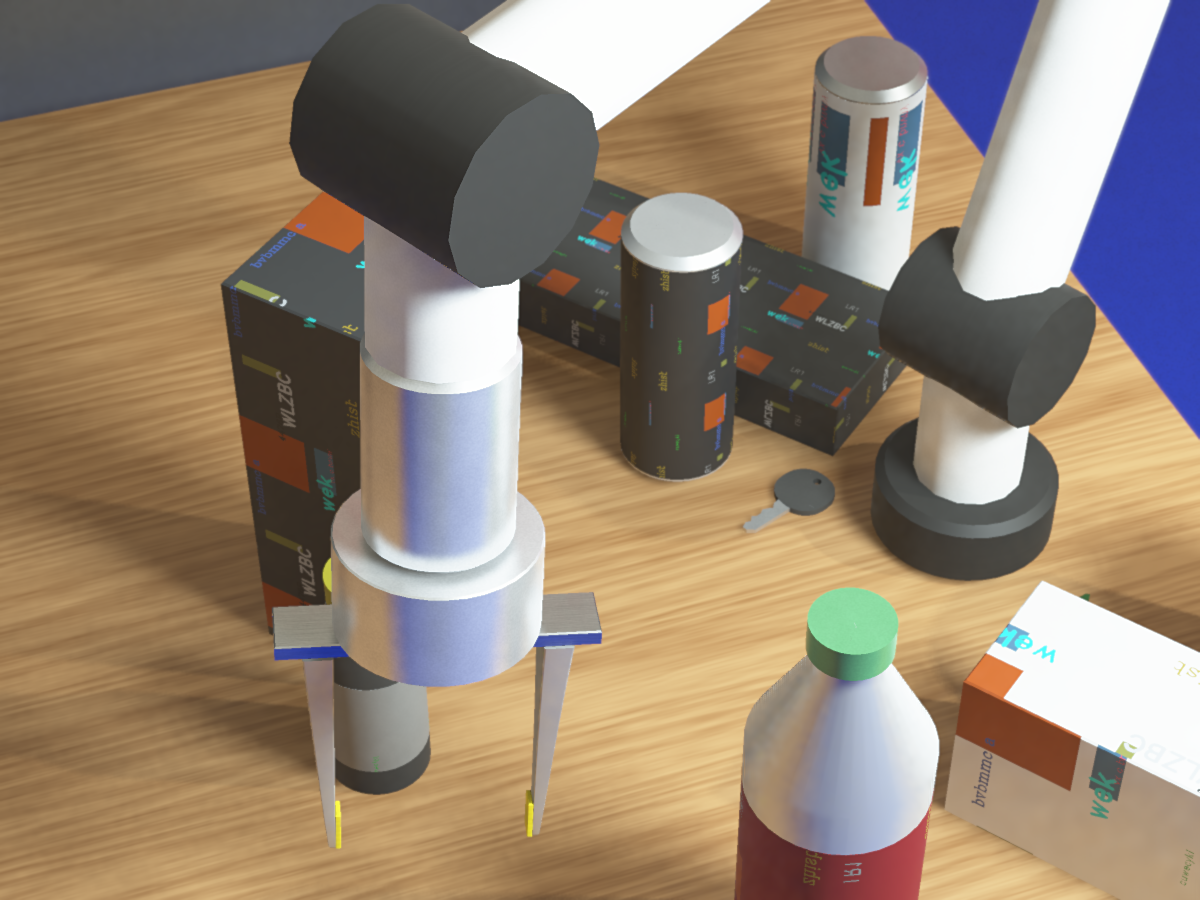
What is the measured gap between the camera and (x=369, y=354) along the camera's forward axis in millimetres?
780

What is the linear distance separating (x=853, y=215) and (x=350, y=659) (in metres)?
0.372

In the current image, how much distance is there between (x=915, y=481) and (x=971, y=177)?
0.905 feet

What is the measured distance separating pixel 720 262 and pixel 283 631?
1.029ft

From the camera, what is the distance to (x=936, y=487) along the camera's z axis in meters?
1.104

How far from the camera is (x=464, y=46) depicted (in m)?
0.733

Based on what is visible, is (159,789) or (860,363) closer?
(159,789)

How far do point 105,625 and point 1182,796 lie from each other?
468mm

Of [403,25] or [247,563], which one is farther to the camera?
[247,563]

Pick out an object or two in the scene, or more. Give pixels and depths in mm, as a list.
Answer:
- key (795,497): 1151 mm
- can (679,335): 1096 mm

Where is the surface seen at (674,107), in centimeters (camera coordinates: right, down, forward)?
(4.1, -18.9, 137.7)

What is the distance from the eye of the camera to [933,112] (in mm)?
1373

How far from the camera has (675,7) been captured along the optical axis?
76.0cm

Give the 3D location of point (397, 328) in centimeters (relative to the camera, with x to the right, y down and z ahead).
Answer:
(-6.2, -3.7, 76.1)

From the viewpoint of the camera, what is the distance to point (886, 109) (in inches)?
45.75

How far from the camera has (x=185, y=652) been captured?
108.7 centimetres

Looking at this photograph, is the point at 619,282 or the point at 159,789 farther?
the point at 619,282

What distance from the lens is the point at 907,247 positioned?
1.238 m
